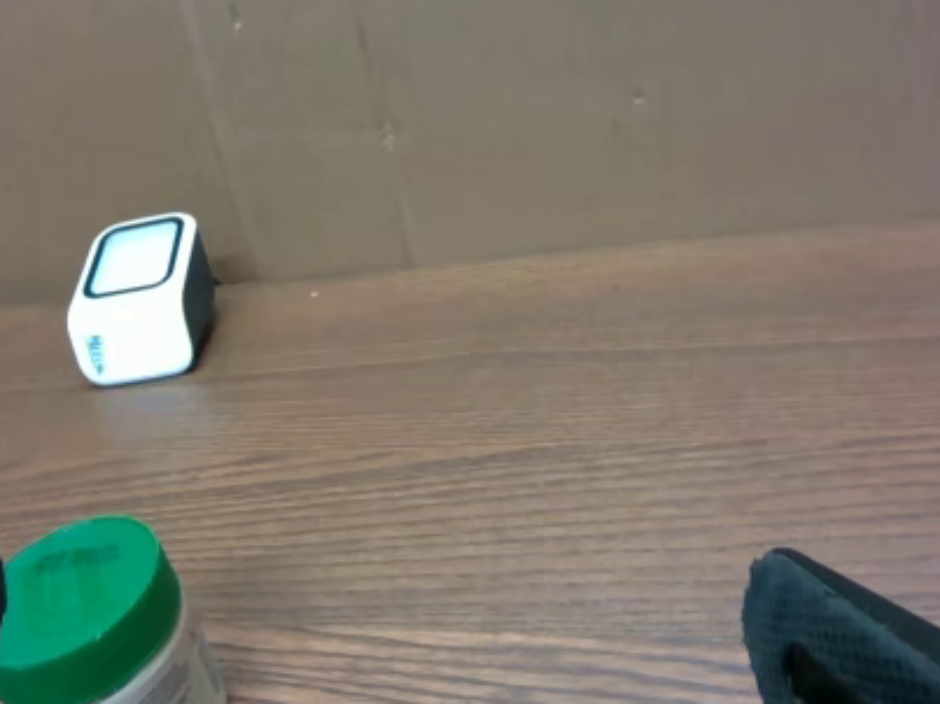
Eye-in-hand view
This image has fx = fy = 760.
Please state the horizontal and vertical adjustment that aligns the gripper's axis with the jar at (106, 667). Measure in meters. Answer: left 0.089; down 0.129
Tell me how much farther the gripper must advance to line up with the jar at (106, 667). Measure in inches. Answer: 3.7
